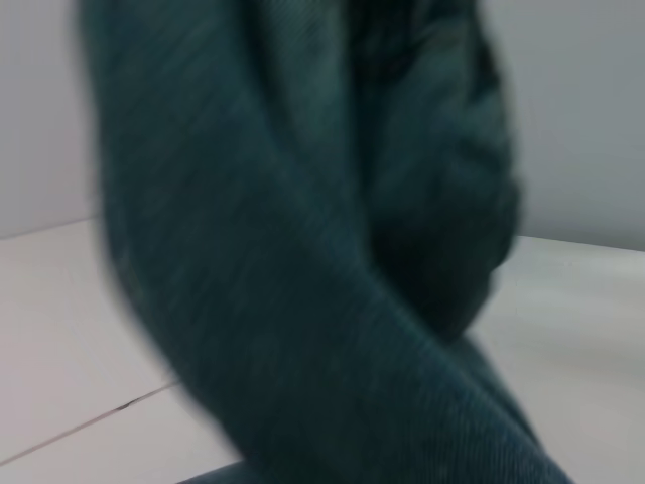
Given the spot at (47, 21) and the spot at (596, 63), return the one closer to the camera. the spot at (596, 63)
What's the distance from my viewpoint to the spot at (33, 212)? about 0.885m
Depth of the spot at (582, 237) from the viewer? about 0.656m
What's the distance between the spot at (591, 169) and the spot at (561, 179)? about 0.031m
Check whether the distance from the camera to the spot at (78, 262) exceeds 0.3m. yes
